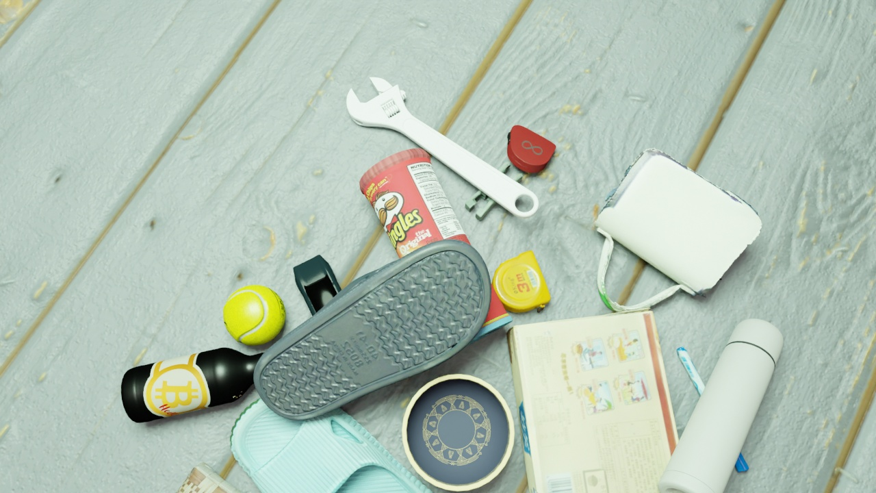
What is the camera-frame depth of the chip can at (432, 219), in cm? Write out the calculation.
Edges: (387, 156), (479, 338)
Actual size across the view ≈ 22.4 cm
Apparent size = √((479 − 387)² + (338 − 156)²) = 204 px
Focal length ≈ 630 px
Depth = focal length × actual size / apparent size = 630 × 22.4 / 204 = 69.2 cm
